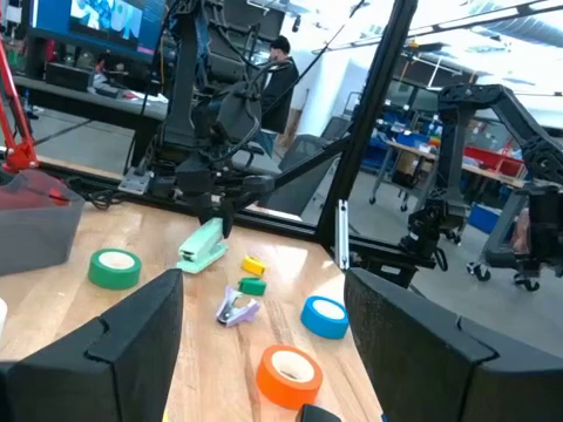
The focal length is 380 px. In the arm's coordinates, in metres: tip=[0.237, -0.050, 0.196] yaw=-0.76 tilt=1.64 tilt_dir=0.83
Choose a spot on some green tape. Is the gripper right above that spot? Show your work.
Green tape: at (115, 264)
Where the gripper would land: below the picture
Offset right in the picture ≈ -0.108 m
Offset up in the picture ≈ 0.329 m
Picture right, in the arm's axes = (cos(yaw), sin(yaw)) = (cos(-0.76), sin(-0.76)) = (0.725, -0.689)
Picture up, in the arm's axes = (-sin(yaw), cos(yaw)) = (0.689, 0.725)
Move = offset right × picture right + offset up × picture up = -0.108 × (0.725, -0.689) + 0.329 × (0.689, 0.725) = (0.148, 0.313) m
Target = tip + move = (0.237, -0.050) + (0.148, 0.313) = (0.385, 0.263) m
Distance to move = √(0.148² + 0.313²) = 0.346 m
Lined up (within 0.02 m)? 0.346 ≥ 0.02, so no
